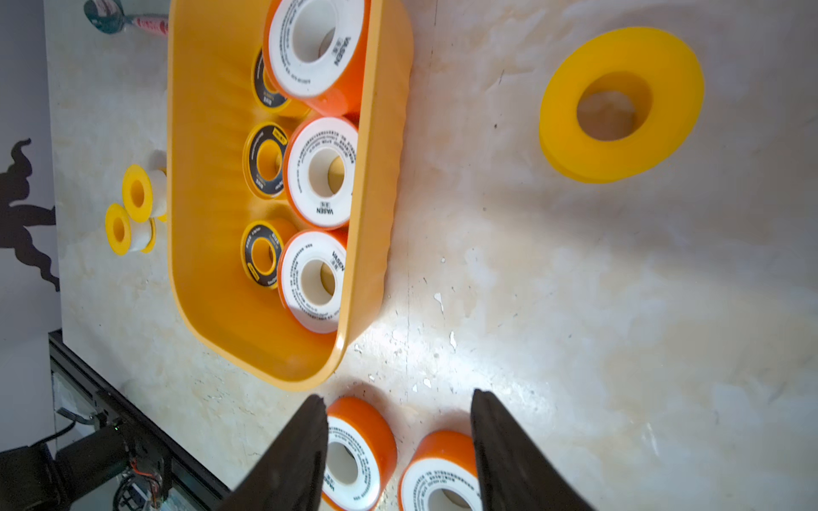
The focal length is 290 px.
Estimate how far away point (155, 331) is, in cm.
36.5
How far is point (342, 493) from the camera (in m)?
0.218
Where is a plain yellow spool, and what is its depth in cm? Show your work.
Location: (640, 62)
Opposite edges: (597, 37), (642, 171)
Apparent size = √((642 − 597)² + (171 − 37)²) = 141 px
True size ≈ 5.8 cm
Depth = focal length × true size ÷ apparent size = 290 × 5.8 ÷ 141 = 11.9 cm
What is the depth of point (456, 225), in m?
0.184
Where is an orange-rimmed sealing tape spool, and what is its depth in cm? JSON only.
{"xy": [362, 449], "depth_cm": 20.6}
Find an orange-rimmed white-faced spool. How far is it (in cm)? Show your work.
Location: (313, 259)
Opposite edges: (304, 327), (315, 230)
Apparent size = √((315 − 304)² + (327 − 230)²) = 98 px
True size ≈ 6.8 cm
Depth = focal length × true size ÷ apparent size = 290 × 6.8 ÷ 98 = 20.1 cm
